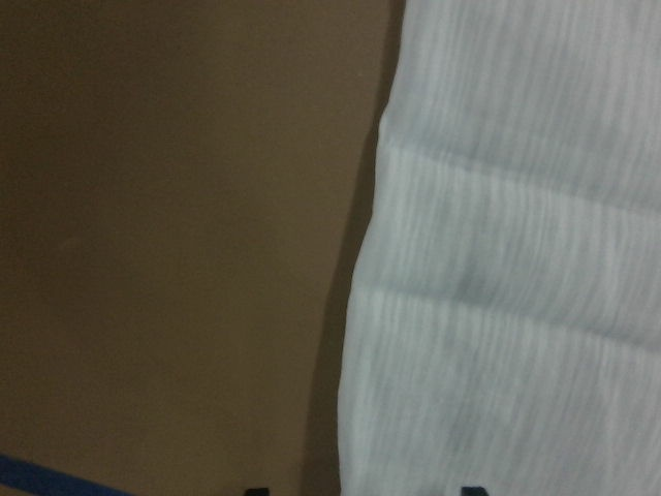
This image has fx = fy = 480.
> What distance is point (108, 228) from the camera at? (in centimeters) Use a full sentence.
From the viewpoint of this photo, point (108, 228) is 14.6 cm away.
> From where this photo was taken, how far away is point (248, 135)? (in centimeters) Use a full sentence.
From the lens, point (248, 135) is about 14.5 cm away.
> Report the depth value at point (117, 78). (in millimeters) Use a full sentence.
Looking through the camera, point (117, 78) is about 142 mm away.
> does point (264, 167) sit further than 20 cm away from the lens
No
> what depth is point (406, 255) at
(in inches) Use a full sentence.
The distance from the camera to point (406, 255) is 5.7 in.
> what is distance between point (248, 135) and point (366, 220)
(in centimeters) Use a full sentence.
The actual distance between point (248, 135) and point (366, 220) is close to 4.4 cm.
